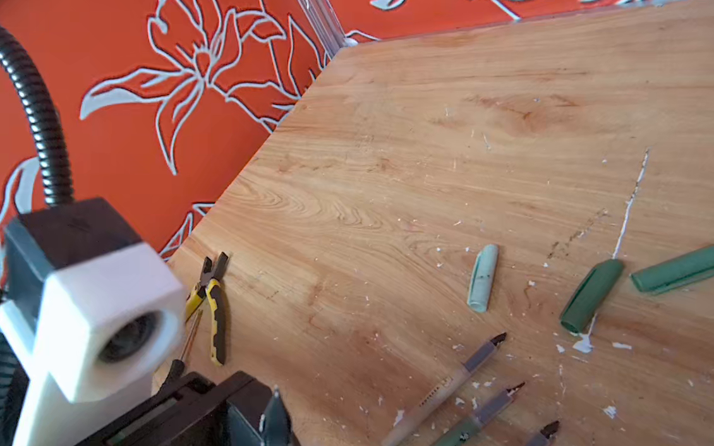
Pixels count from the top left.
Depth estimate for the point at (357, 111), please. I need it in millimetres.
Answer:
668 mm
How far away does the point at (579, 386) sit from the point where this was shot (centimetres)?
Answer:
31 cm
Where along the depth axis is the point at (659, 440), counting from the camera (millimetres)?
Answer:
278 mm
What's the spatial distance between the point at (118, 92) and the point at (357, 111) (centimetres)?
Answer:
37 cm
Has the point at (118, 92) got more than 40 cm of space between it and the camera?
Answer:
yes
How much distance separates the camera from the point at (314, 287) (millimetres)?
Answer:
476 mm
